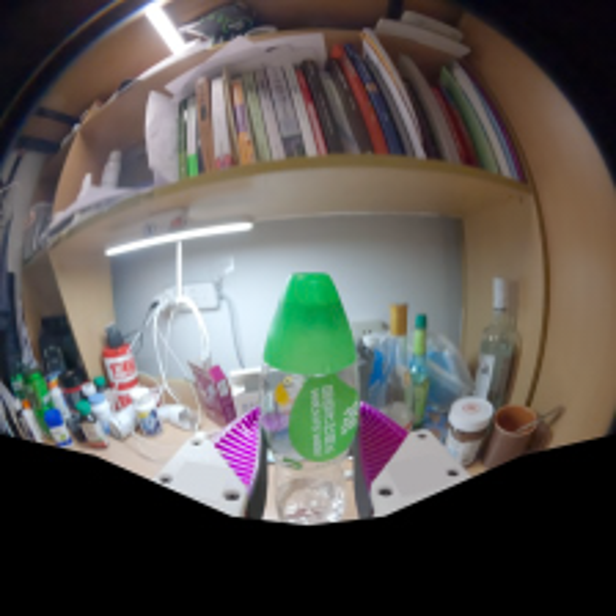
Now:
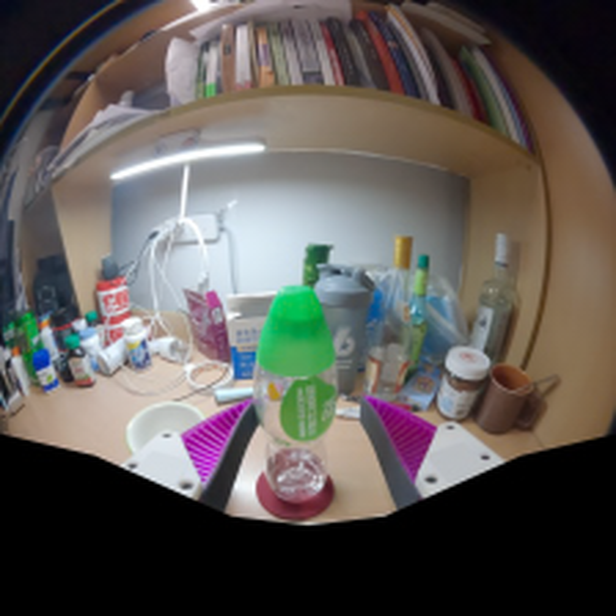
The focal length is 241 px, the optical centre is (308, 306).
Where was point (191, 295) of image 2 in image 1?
[196, 369]
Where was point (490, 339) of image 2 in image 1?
[494, 384]
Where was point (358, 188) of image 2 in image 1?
[352, 246]
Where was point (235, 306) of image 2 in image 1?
[239, 381]
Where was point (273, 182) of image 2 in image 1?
[268, 248]
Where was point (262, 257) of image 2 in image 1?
[263, 324]
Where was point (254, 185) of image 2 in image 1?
[249, 252]
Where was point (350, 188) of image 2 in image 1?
[344, 247]
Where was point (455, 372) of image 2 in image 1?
[457, 427]
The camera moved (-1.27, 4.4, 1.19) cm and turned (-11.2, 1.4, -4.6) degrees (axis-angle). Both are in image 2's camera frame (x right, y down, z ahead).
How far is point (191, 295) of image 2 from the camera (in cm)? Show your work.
Same point in image 1: (196, 369)
Lens distortion: too large to triangulate
Depth by eye ≈ 45.4 cm
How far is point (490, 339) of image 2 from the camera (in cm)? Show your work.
Same point in image 1: (494, 384)
Lens distortion: too large to triangulate
Depth by eye ≈ 34.3 cm
